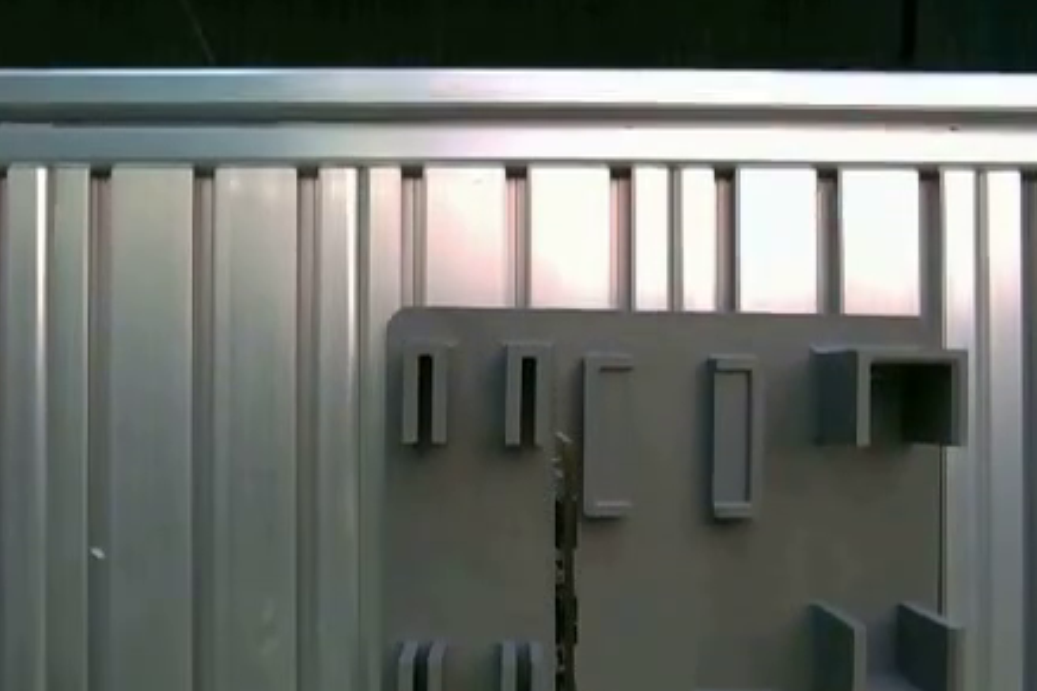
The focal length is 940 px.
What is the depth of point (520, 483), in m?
0.347
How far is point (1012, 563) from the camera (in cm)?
35.6
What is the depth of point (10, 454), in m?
0.350
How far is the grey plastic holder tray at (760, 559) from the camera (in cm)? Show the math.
Real span ≈ 20.5 cm
Edges: (383, 584), (933, 598)
Span in the image = √((933 - 383)² + (598 - 584)²) = 550 px
Distance = focal length × real span / span in the image = 940 × 20.5 / 550 = 35.0 cm
